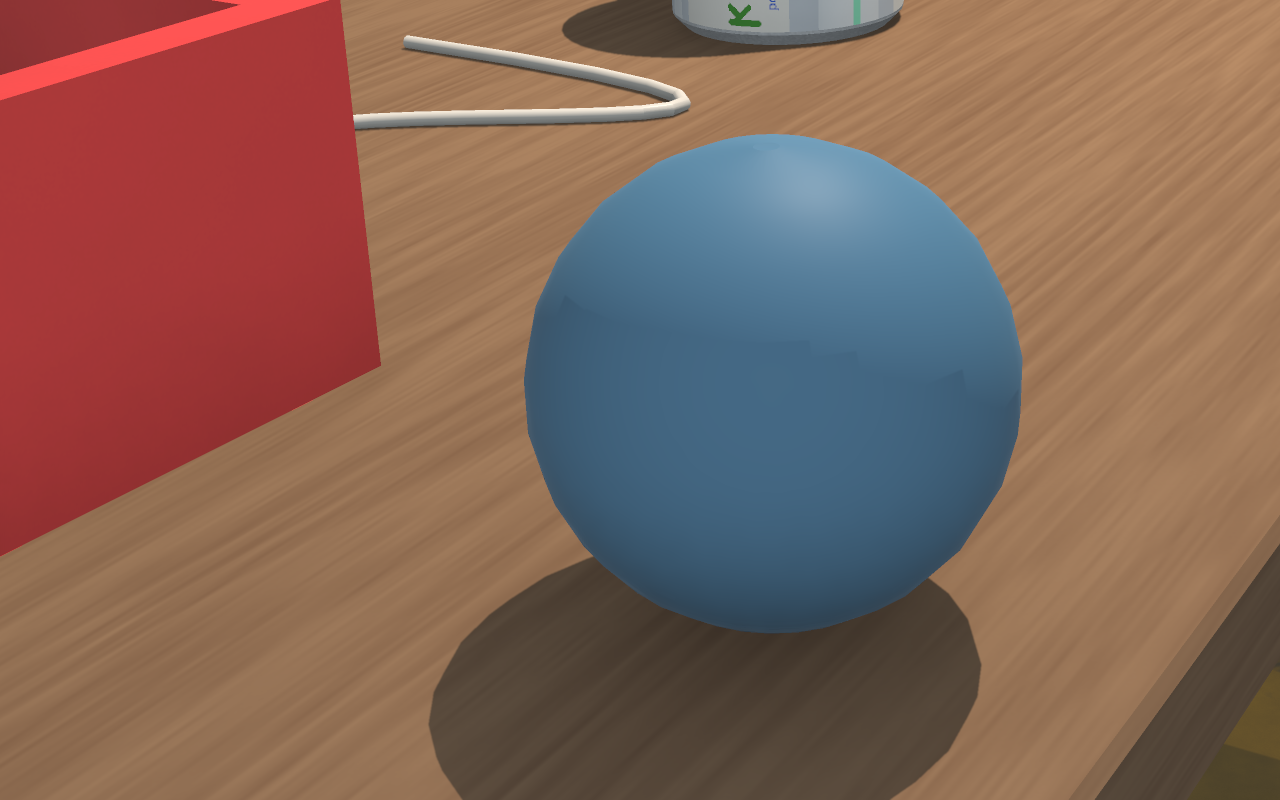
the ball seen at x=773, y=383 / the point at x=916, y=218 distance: 3.4cm.
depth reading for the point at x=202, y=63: 34.6cm.
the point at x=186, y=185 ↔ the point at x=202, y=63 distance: 2.1cm.
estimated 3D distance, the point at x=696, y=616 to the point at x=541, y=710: 2.6cm.
